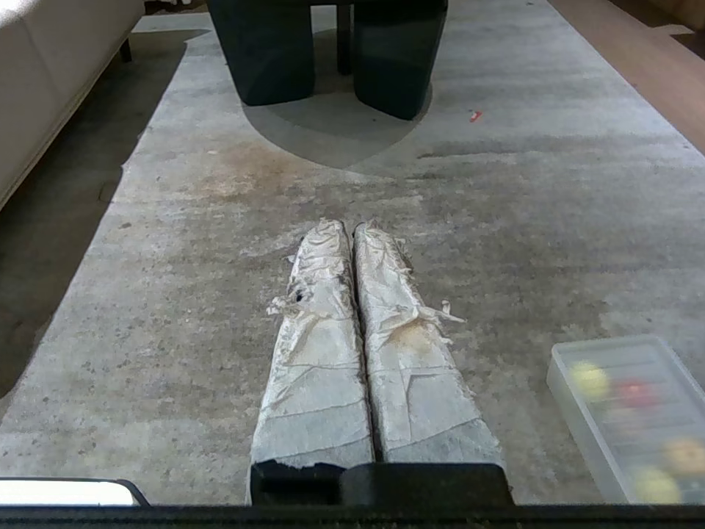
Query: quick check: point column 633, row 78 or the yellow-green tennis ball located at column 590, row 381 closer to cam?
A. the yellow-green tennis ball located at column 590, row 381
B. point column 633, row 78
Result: A
